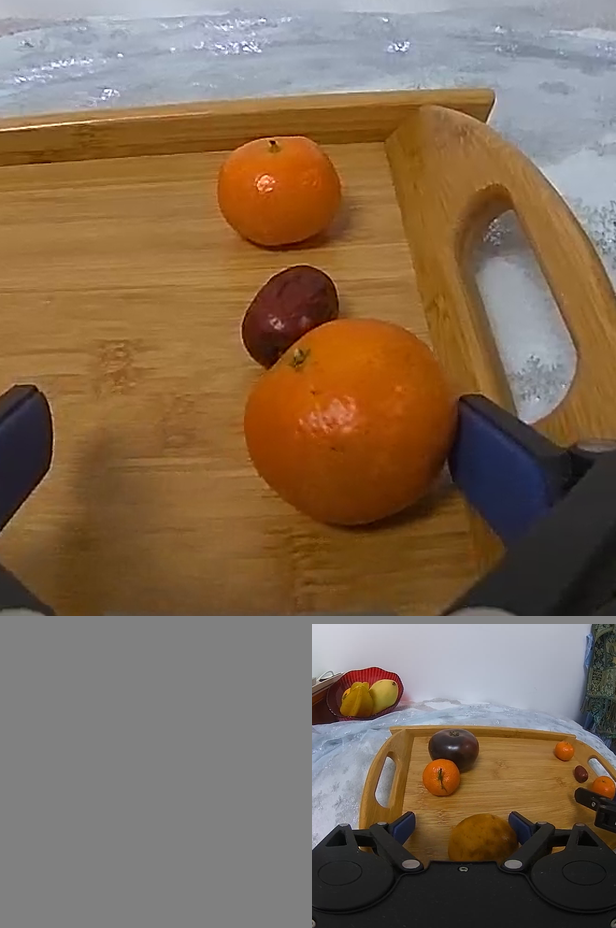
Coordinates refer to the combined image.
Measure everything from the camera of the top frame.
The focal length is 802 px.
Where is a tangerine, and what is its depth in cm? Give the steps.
Pixel: (348, 421)
Edge pixels: (280, 499), (430, 348)
Apparent size = sqrt((430 - 280)**2 + (499 - 348)**2) = 213 px
Physical size ~ 4.0 cm
Depth = focal length * physical size / apparent size = 802 * 4.0 / 213 = 15.1 cm
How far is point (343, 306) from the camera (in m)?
0.219
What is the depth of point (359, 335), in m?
0.149
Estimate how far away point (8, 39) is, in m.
0.558
